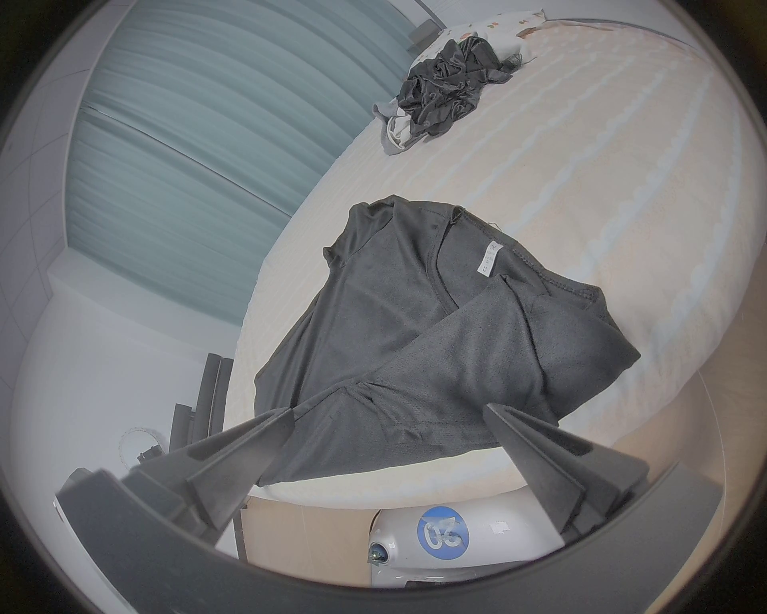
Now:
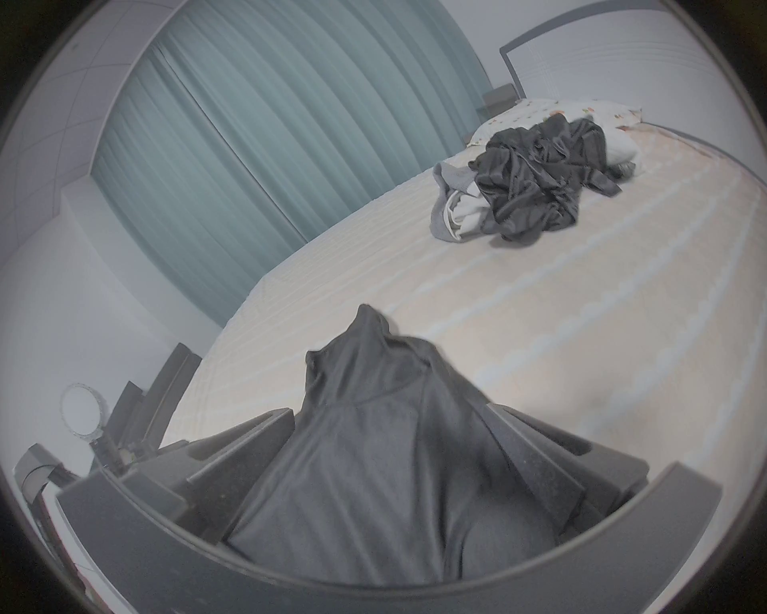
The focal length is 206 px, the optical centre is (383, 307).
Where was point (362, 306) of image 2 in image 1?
[351, 208]
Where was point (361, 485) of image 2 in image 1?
[374, 275]
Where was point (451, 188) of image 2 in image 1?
[388, 118]
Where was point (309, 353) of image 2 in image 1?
[325, 249]
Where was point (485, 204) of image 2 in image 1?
[409, 117]
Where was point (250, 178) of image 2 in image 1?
[222, 180]
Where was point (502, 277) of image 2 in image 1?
[430, 154]
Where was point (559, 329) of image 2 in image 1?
[462, 159]
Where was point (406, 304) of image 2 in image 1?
[378, 195]
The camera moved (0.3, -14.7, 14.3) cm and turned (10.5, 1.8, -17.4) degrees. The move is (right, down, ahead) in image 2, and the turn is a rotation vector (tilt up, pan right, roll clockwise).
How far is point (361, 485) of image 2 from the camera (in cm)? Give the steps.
Match in image 1: (374, 275)
Lens distortion: too large to triangulate
Depth by eye ≈ 14.3 cm
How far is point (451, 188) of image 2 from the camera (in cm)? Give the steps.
Match in image 1: (388, 118)
Lens distortion: too large to triangulate
Depth by eye ≈ 32.1 cm
